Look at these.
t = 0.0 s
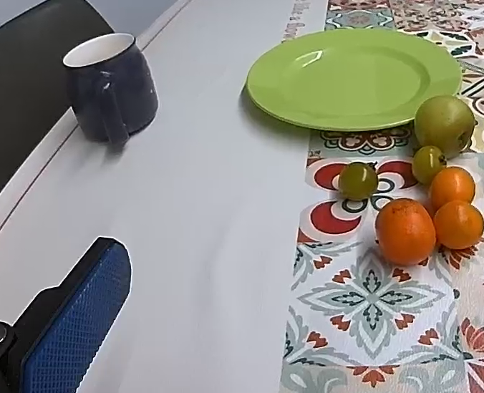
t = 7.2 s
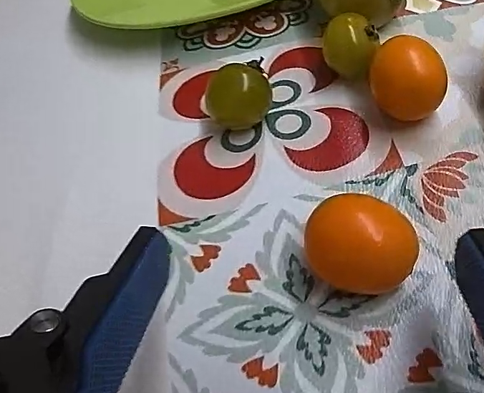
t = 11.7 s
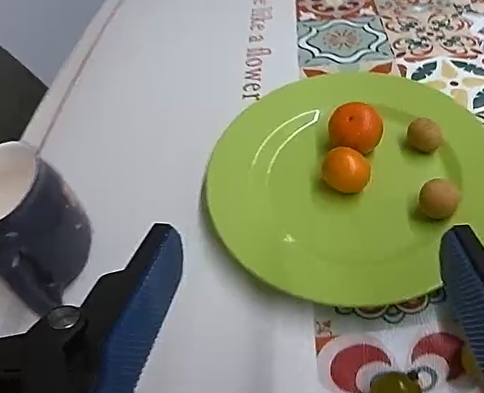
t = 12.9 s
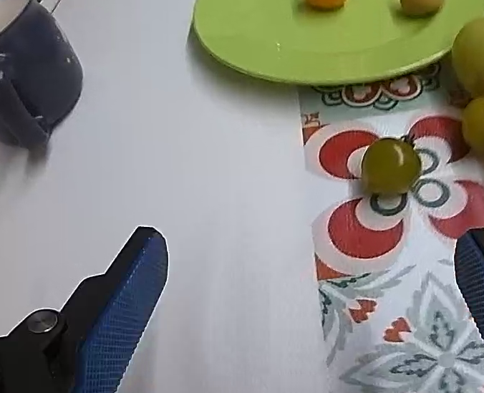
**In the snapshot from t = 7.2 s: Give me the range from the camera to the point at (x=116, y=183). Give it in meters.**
I'd say 0.190 m.

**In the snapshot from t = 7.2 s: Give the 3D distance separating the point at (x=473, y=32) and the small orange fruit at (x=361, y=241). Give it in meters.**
Looks like 0.143 m.

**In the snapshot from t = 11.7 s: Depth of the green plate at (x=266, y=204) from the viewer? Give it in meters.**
Maybe 0.315 m.

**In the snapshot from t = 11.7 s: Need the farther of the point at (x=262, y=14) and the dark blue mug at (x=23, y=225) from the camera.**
The more distant is the point at (x=262, y=14).

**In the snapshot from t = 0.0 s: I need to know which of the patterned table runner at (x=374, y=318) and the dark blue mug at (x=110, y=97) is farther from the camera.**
It's the dark blue mug.

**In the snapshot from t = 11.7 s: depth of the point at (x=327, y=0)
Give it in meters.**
Close to 0.499 m.

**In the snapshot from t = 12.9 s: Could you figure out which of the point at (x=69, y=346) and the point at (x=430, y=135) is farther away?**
It's the point at (x=430, y=135).

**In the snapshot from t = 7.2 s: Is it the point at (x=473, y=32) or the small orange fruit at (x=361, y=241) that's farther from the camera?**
The point at (x=473, y=32) lies farther out.

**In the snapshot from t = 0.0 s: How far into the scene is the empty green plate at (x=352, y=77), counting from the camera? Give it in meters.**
About 0.436 m.

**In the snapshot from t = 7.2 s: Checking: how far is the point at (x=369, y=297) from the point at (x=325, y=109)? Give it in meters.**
Close to 0.085 m.

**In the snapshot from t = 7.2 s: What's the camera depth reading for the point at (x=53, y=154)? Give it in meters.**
It's 0.210 m away.

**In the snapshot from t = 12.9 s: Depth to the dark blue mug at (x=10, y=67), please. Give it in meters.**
Roughly 0.249 m.

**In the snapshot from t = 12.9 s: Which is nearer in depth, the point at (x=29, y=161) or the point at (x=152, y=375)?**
Pretty sure it's the point at (x=152, y=375).

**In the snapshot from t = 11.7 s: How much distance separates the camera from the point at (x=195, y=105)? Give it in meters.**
About 0.412 m.

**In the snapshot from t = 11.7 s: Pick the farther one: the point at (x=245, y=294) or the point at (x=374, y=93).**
The point at (x=374, y=93), it's more distant.

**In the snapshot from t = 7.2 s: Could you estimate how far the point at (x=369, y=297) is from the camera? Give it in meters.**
Roughly 0.138 m.

